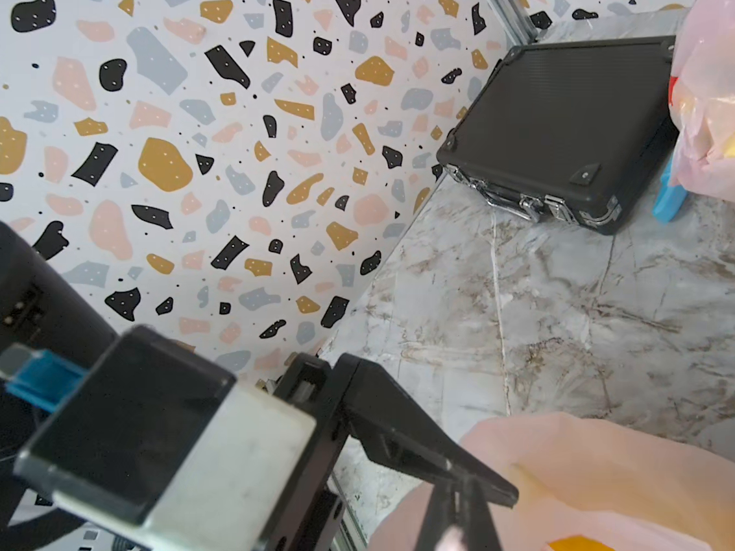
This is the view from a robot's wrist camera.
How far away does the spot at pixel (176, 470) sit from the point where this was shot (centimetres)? 9.9 centimetres
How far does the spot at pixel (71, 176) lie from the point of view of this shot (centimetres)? 60.9 centimetres
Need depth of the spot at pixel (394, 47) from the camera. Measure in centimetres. 68.3 centimetres
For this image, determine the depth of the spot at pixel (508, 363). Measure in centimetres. 43.5 centimetres
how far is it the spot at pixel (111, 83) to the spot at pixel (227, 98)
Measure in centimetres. 12.4 centimetres
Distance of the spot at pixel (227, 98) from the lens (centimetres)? 63.4 centimetres
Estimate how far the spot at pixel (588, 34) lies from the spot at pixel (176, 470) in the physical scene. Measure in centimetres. 72.3 centimetres
